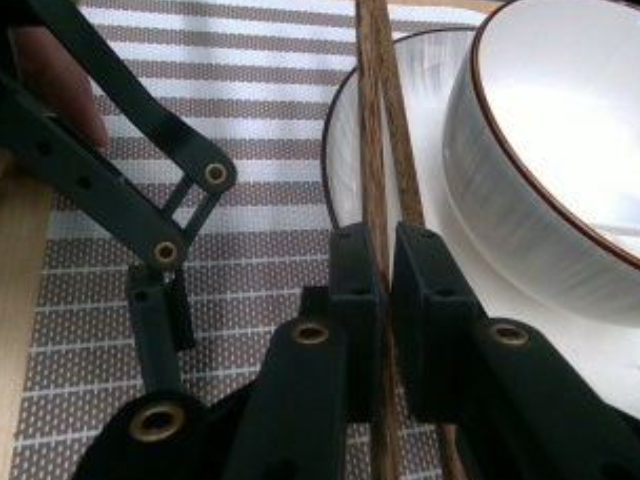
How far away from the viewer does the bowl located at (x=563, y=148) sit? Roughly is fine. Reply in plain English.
7 in, roughly.
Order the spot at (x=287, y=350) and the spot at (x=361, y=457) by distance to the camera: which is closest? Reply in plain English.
The spot at (x=287, y=350) is nearer the lens.
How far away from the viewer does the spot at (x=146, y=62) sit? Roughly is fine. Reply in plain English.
8 in.
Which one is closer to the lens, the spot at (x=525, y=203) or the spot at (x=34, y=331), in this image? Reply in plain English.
That's the spot at (x=525, y=203).
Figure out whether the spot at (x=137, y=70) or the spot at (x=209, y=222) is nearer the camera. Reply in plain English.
The nearer one is the spot at (x=209, y=222).
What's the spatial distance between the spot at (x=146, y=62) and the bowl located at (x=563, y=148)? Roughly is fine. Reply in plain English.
~7 in
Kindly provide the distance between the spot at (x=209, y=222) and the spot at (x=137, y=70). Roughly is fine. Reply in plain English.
3 in or so.
